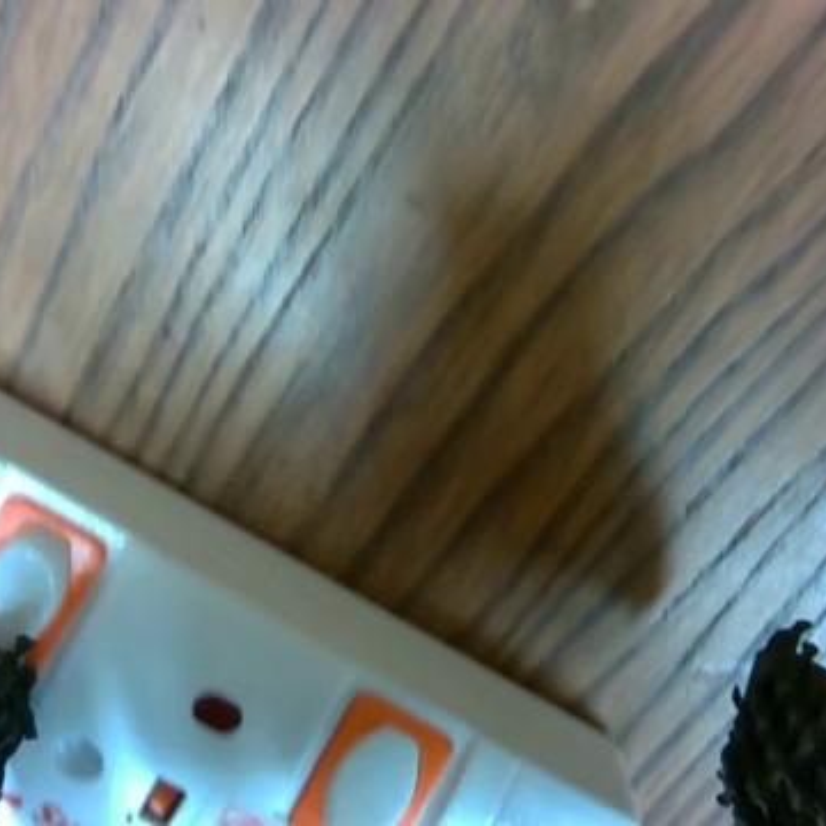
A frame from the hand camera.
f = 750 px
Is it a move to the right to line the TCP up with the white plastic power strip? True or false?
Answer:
False
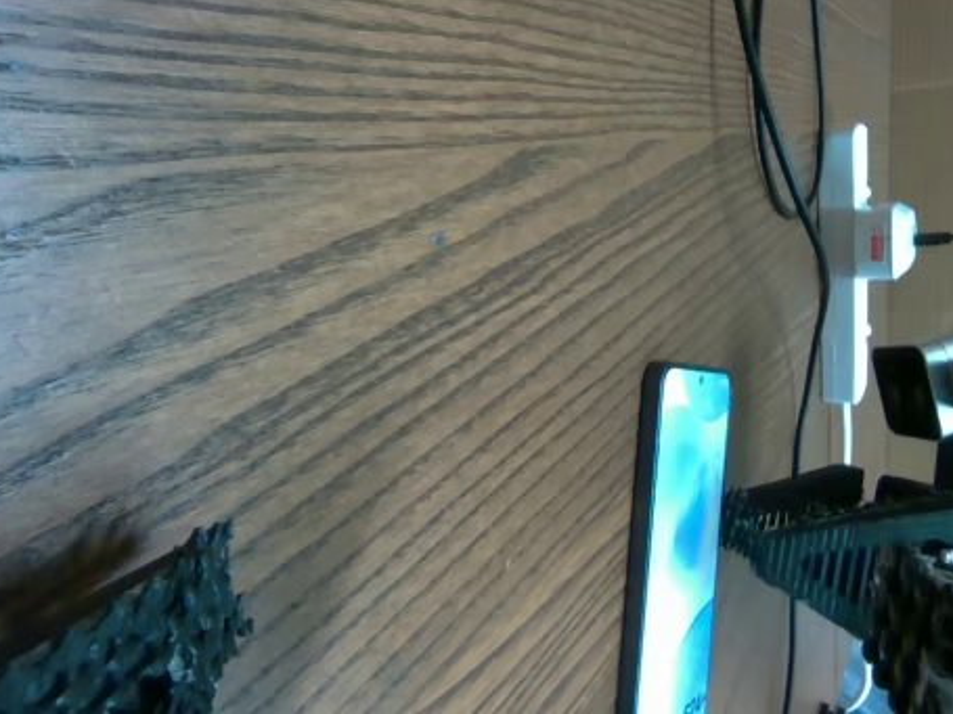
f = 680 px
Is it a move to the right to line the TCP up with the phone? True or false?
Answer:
True
